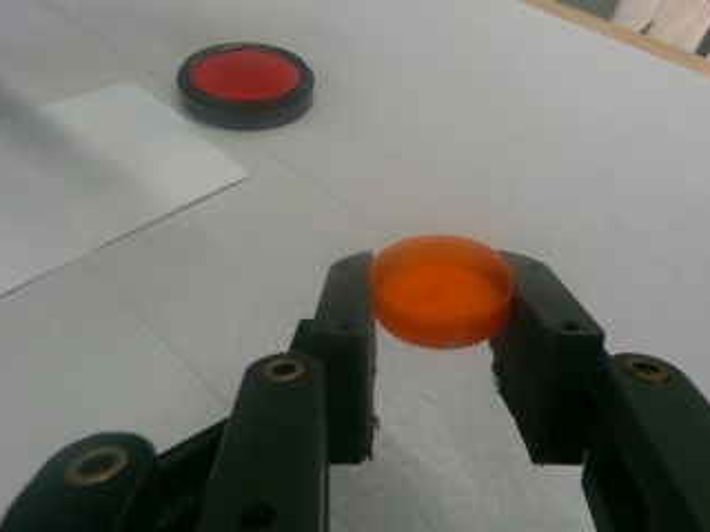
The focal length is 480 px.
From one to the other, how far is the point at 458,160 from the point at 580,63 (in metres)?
0.163

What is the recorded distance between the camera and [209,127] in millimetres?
241

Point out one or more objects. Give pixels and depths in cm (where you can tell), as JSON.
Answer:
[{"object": "red disc", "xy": [245, 83], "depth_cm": 24.9}, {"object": "flat orange cap", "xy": [444, 287]}]

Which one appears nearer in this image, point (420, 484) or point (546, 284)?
point (546, 284)

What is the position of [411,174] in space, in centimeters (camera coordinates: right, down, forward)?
(2.7, -4.4, 22.8)

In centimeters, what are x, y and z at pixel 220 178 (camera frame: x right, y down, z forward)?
(-5.8, -3.8, 21.6)

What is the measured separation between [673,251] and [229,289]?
0.189 meters

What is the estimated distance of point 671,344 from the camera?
170mm

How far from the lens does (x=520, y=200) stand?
0.721 ft

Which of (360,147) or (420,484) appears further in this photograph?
(360,147)

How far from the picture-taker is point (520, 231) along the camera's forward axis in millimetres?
205

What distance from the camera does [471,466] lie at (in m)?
0.138

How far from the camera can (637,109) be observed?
28.5 cm

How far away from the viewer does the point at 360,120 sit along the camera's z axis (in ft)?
0.835

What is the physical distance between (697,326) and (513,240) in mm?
78

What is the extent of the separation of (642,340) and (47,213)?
0.759 feet

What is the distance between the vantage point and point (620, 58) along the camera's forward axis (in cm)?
33.4

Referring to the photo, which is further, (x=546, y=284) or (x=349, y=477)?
(x=349, y=477)
